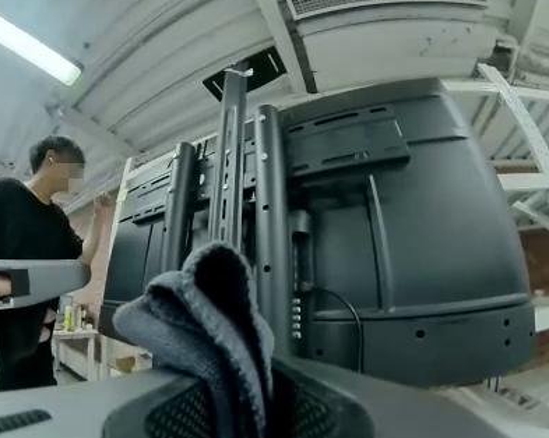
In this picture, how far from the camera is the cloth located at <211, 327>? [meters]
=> about 0.062 meters
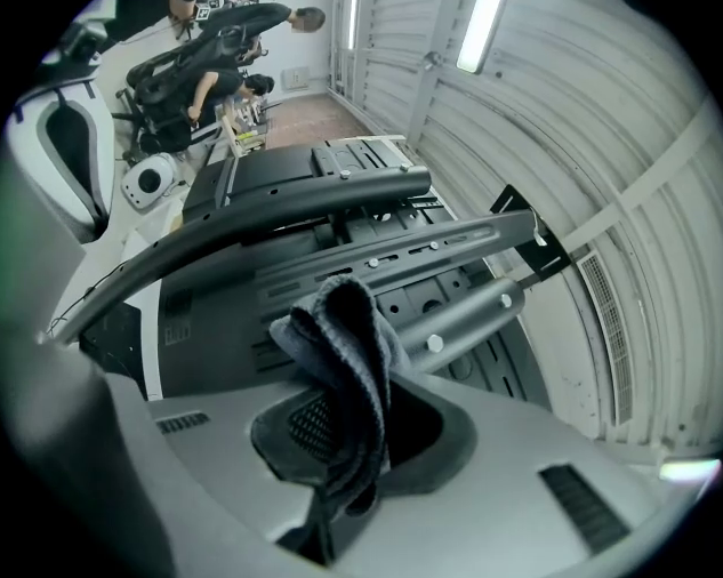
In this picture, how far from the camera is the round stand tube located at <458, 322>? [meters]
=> about 0.137 meters
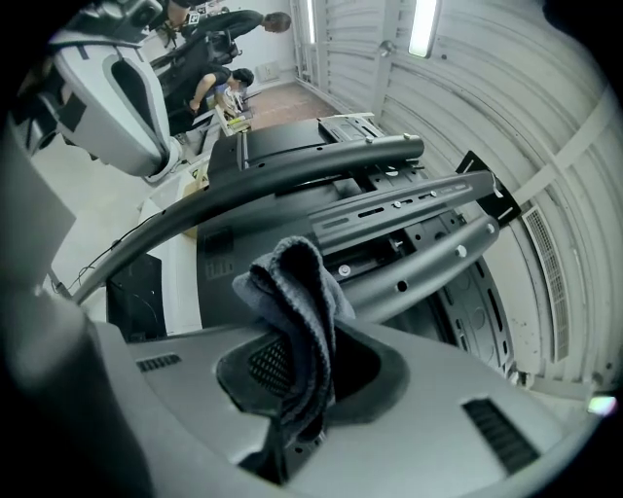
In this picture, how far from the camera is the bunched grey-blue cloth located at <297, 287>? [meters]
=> about 0.076 meters
